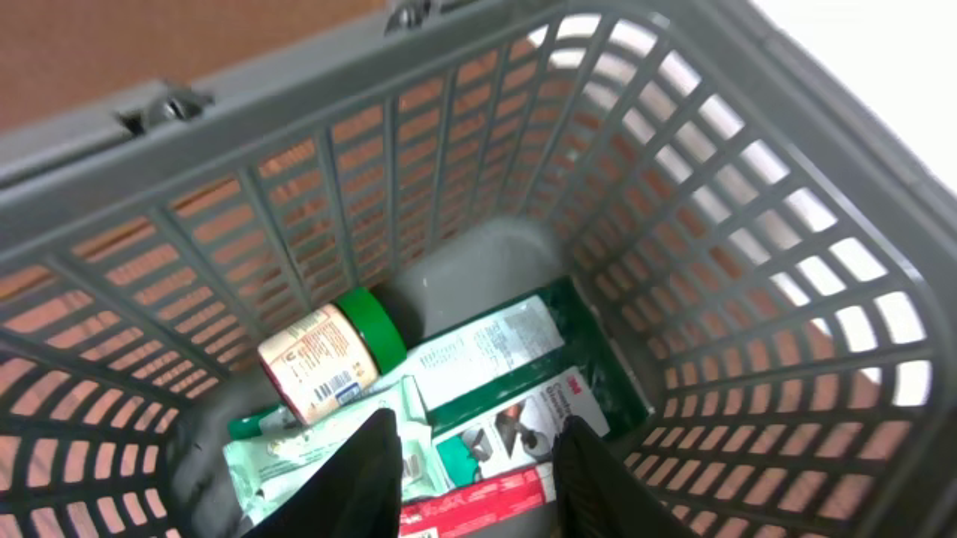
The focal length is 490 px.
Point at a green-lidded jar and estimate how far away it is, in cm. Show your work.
Position in the image: (340, 348)
Edges: (276, 389), (390, 321)
Span in pixels = √((390 - 276)² + (389 - 321)²) = 133 px
Actual span ≈ 8.4 cm
Depth = focal length × actual span / span in pixels = 490 × 8.4 / 133 = 30.9 cm
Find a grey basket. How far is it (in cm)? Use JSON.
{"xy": [450, 162], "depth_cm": 31.5}
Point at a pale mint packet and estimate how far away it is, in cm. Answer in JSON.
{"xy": [274, 462], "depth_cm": 31.9}
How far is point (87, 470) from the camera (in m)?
0.256
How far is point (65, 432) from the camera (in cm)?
24.0
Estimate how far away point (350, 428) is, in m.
0.336
